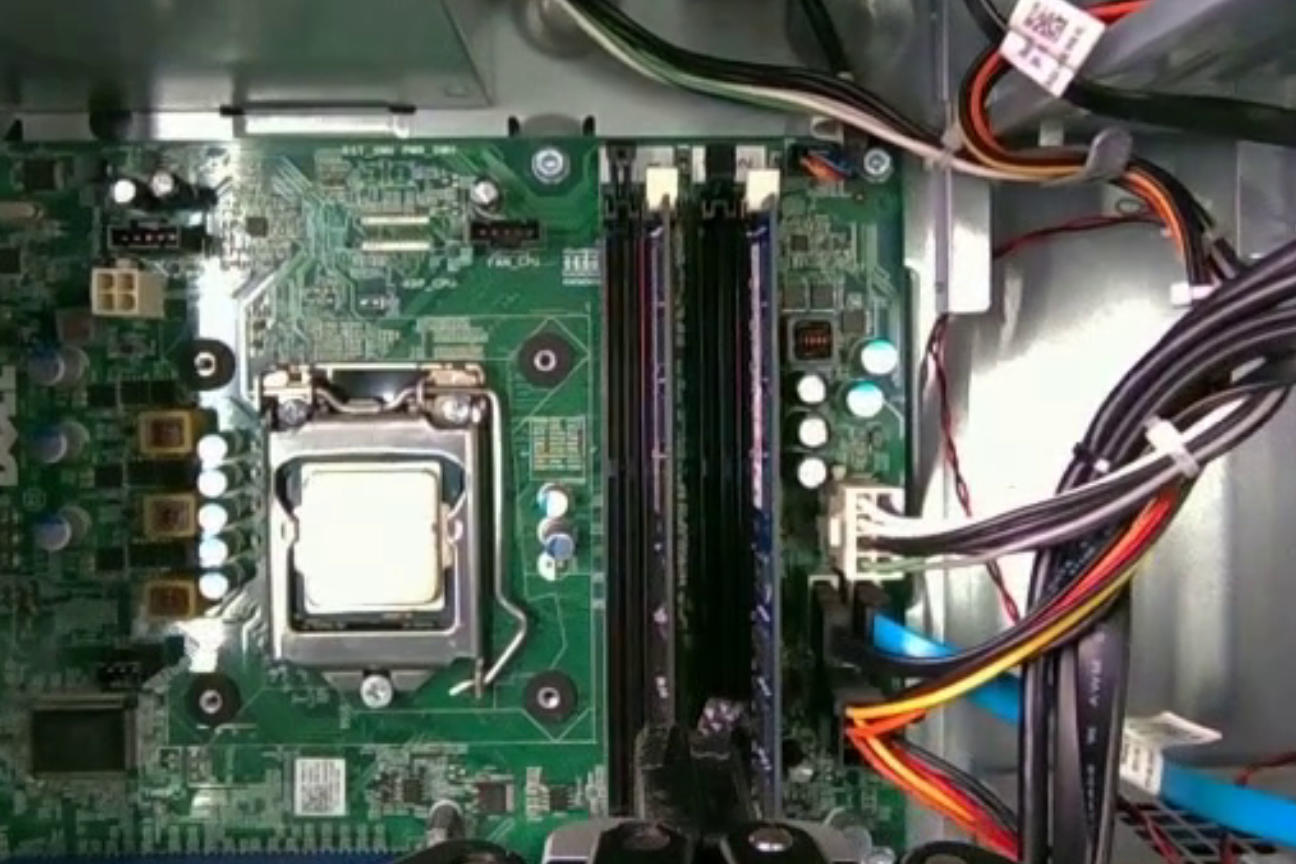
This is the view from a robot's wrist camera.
- the square silver processor at pixel (369, 515), width
Reply in plain English.
- Just about 3.1 cm.
- What is the depth value of the motherboard? Reply in plain English.
- That's 21.9 cm.
- Distance between the square silver processor at pixel (369, 515) and the motherboard at pixel (290, 499) please
Reply in plain English.
- My estimate is 1.8 cm.
